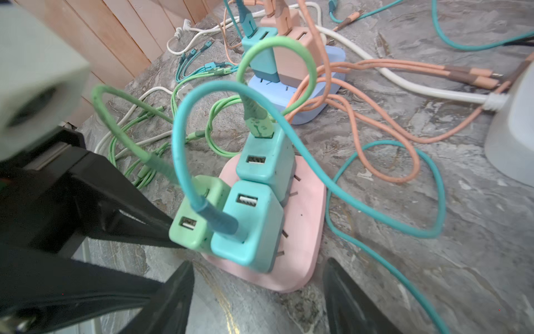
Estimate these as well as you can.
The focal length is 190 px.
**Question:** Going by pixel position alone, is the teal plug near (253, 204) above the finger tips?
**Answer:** yes

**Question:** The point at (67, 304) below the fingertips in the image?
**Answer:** yes

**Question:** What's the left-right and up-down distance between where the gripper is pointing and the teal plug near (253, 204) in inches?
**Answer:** right 0.0 inches, up 0.9 inches

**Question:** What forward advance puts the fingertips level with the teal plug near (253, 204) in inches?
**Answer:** about 0.8 inches

